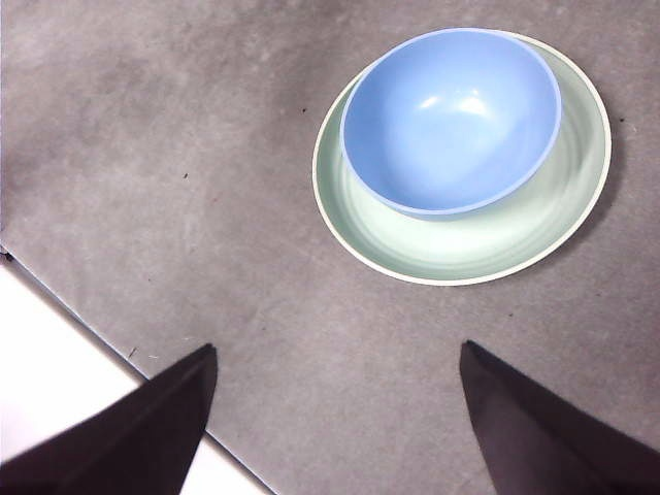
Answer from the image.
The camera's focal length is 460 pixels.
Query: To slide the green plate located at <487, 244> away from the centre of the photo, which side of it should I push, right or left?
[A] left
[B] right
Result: [A]
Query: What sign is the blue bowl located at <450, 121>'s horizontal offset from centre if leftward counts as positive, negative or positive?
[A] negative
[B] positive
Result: [A]
